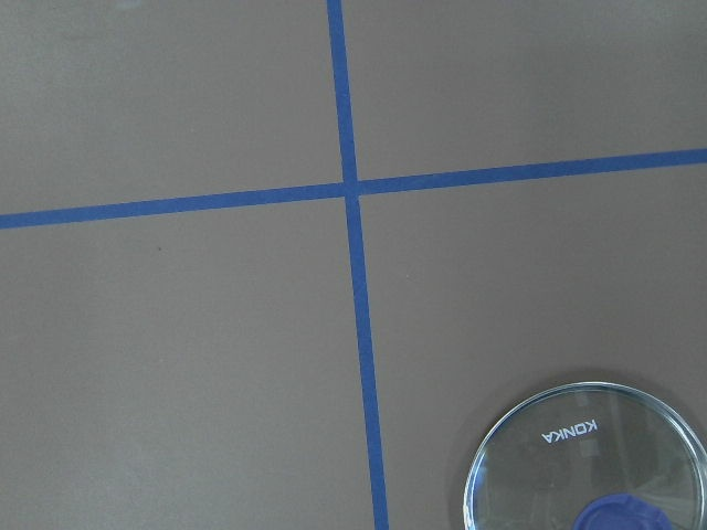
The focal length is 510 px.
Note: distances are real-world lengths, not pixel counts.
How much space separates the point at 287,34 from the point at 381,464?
0.309m

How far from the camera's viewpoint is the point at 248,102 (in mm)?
357

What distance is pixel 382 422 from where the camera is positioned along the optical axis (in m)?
0.365

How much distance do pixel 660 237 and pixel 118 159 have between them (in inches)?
15.03

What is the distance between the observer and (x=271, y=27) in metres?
0.355

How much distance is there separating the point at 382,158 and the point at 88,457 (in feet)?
0.992

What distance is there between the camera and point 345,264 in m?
0.361

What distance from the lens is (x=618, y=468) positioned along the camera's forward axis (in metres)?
0.359

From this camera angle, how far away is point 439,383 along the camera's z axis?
14.29 inches

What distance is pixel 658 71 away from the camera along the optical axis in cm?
34.9

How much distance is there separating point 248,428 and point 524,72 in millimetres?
316

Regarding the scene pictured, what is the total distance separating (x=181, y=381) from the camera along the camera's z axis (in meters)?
0.368

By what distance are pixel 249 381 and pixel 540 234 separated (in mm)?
230

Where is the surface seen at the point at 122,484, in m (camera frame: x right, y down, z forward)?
(-0.168, 0.158, 0.372)

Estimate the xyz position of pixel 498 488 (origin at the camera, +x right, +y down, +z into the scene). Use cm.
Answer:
(10.3, 15.7, 36.3)

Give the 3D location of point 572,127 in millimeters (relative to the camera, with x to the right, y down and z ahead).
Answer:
(151, -96, 352)

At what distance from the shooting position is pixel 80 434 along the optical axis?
37.1 centimetres

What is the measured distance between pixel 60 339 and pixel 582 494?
389mm
